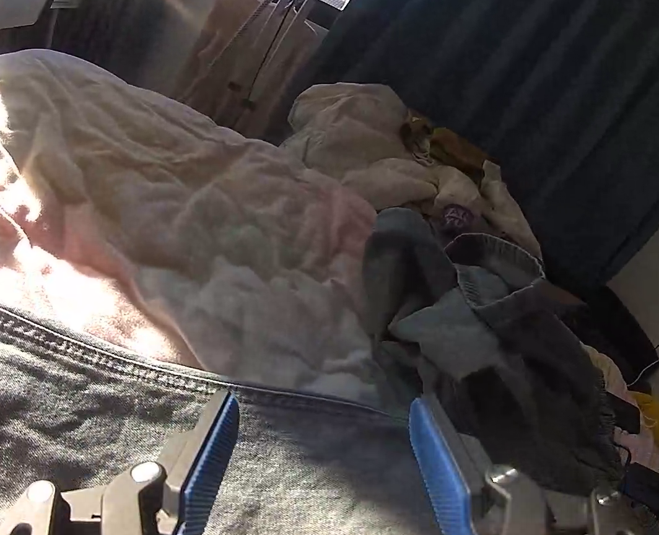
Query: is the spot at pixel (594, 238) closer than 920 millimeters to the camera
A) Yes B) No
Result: B
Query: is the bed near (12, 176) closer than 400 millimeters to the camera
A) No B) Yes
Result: B
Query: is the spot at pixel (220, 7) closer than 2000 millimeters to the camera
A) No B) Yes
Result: B
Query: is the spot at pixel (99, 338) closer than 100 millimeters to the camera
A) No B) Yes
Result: A
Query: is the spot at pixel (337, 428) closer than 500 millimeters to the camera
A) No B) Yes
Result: B
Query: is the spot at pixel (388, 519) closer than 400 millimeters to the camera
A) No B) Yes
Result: B
